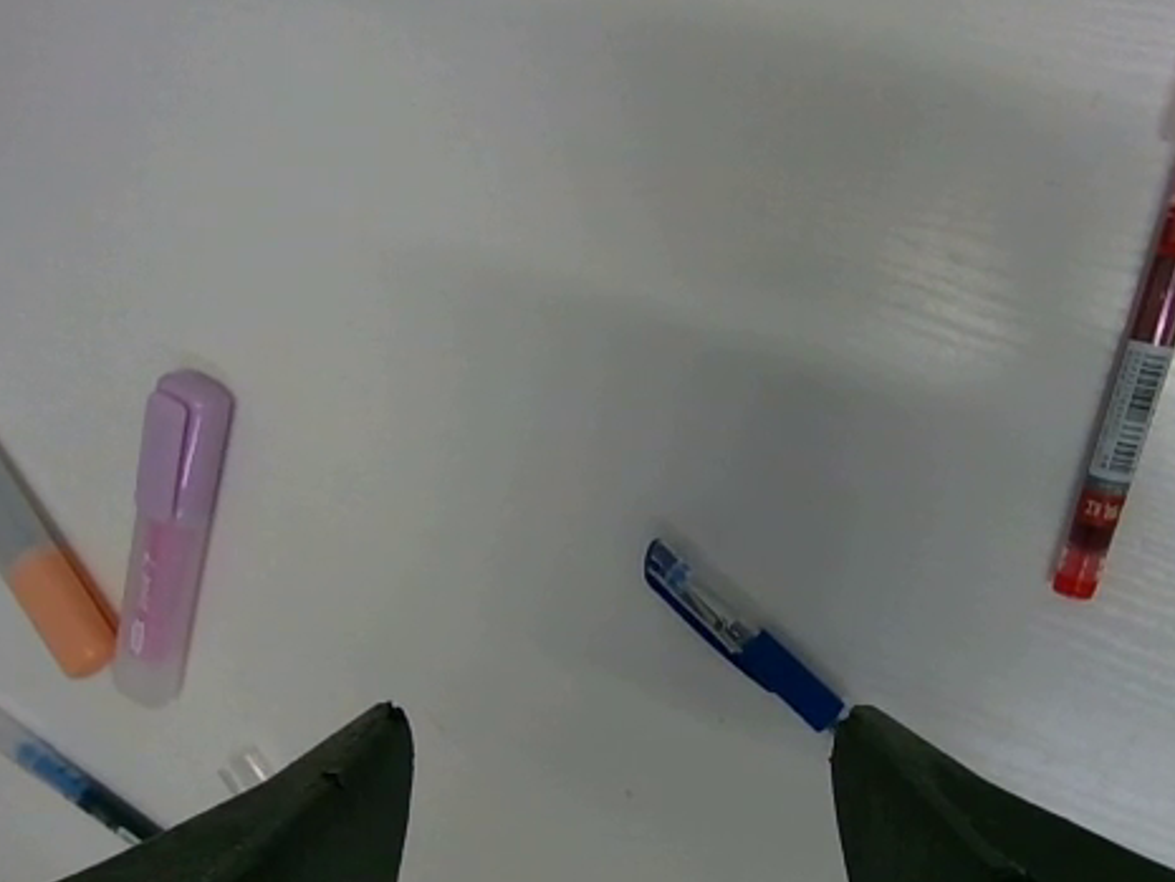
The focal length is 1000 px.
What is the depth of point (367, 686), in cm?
31.8
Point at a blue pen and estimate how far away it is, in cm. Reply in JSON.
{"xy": [675, 582], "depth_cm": 26.4}
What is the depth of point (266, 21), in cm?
26.6
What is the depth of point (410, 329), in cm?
27.6
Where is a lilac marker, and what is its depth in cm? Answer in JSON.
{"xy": [193, 408], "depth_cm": 29.8}
